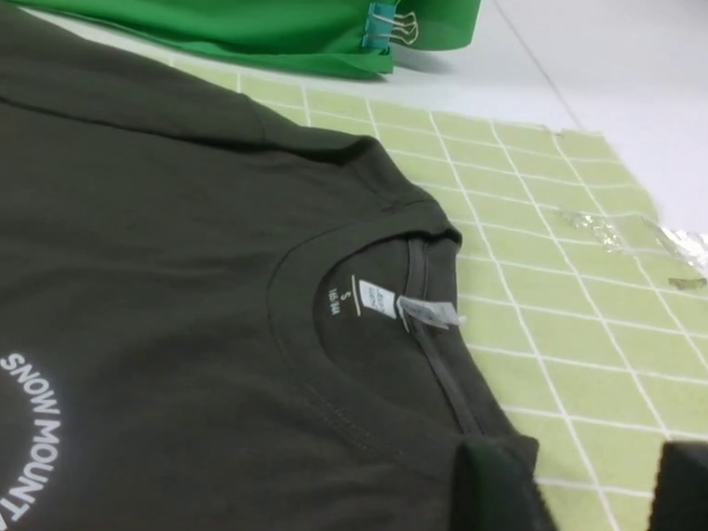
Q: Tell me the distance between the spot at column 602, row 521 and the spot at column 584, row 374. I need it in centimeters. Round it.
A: Around 10 centimeters.
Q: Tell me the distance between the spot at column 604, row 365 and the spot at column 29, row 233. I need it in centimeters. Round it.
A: Around 29 centimeters.
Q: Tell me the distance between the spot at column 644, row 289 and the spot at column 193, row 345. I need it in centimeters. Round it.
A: Around 29 centimeters.
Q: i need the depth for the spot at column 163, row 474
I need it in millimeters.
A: Around 300 millimeters.
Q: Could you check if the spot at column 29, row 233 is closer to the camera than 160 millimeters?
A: No.
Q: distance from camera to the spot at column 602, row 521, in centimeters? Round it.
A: Around 35 centimeters.
